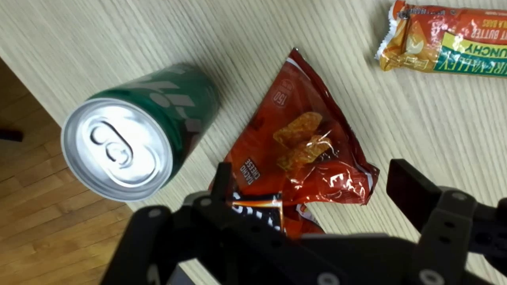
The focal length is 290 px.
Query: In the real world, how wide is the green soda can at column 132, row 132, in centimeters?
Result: Around 4.9 cm
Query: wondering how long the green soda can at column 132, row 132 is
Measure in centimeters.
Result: Around 10.6 cm
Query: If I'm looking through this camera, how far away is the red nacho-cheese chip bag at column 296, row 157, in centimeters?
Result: Around 17.9 cm
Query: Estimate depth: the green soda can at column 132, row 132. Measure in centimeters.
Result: Around 13.3 cm
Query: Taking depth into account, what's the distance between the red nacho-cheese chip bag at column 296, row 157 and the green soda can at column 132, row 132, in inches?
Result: Around 3.7 in
